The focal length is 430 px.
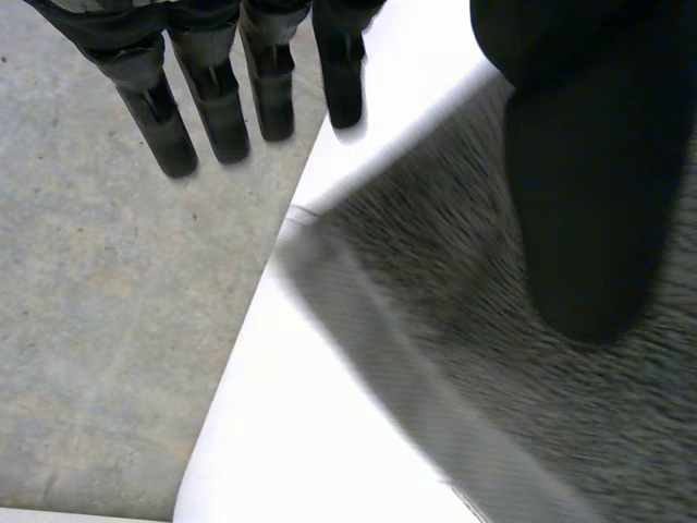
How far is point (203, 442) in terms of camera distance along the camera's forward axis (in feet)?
1.631

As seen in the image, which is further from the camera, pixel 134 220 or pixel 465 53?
pixel 134 220

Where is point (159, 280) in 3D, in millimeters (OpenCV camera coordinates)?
(-219, 18, 492)

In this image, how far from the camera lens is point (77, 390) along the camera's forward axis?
1.540ft

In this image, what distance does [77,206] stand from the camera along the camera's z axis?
45.0 cm

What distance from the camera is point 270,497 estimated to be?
0.290 meters

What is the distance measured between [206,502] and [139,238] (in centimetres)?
28.6

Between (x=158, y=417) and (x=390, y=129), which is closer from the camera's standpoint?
(x=390, y=129)

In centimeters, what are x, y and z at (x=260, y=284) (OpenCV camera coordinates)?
(-10.8, 2.4, 52.2)

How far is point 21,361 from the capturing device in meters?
0.445

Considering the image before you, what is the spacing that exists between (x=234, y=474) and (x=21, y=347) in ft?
0.900

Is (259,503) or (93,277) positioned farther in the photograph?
(93,277)

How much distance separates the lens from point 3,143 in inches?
16.51

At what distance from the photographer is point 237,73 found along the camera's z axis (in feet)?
1.655

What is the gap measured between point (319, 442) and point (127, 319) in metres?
0.327

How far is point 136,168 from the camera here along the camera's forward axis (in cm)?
46.9

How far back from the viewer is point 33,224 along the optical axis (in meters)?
0.436

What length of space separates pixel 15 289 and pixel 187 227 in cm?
18.1

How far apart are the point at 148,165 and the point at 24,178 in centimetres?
11.7

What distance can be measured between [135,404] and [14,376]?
123 millimetres

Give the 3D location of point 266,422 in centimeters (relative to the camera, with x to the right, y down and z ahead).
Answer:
(-6.7, 12.6, 34.3)
